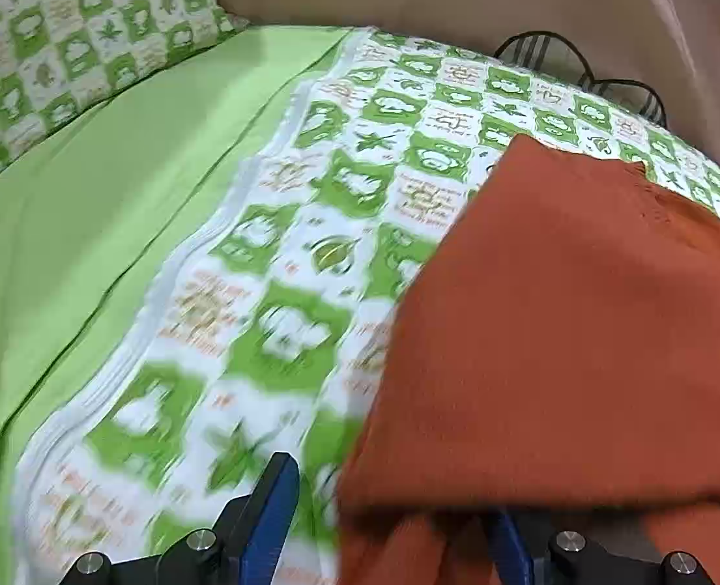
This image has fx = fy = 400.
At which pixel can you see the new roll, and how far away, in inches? New roll not visible
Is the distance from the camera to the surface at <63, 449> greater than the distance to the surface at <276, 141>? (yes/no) No
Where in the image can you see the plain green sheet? <69, 247>
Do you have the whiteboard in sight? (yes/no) No
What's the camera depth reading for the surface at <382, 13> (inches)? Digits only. 13.8
